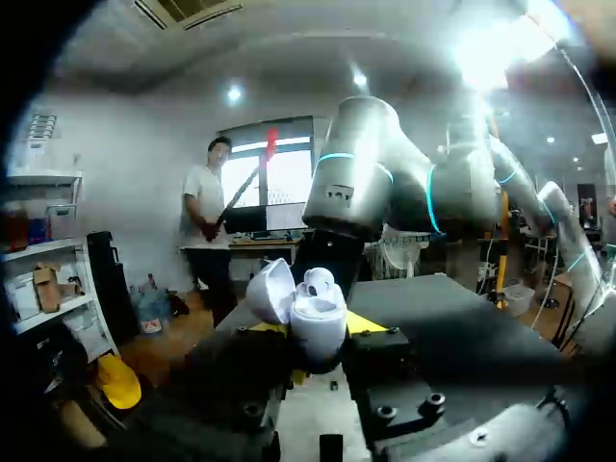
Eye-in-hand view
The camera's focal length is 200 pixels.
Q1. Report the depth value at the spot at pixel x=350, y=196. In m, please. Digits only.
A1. 0.200

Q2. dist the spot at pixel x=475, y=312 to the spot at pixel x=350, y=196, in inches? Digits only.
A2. 16.7

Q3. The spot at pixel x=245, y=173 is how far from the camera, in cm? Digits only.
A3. 303.1

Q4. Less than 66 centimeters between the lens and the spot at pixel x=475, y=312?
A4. Yes.

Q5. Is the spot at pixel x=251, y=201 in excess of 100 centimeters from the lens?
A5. Yes.

